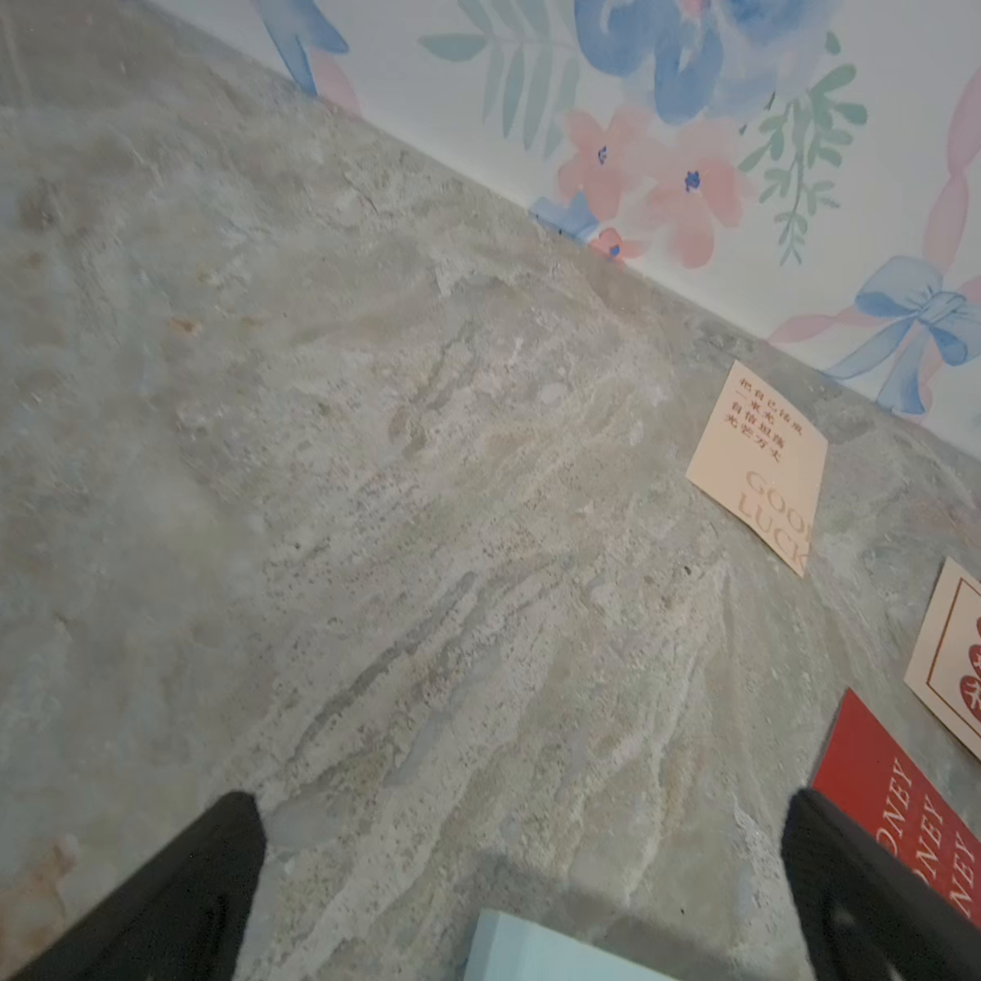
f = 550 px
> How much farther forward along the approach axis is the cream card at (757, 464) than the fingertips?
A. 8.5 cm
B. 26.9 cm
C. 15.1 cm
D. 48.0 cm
B
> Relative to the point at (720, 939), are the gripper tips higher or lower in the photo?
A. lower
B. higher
B
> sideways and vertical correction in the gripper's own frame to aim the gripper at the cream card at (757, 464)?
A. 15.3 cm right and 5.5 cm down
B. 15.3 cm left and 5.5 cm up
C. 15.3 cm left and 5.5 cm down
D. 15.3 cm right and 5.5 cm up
A
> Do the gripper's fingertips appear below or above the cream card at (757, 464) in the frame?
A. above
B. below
B
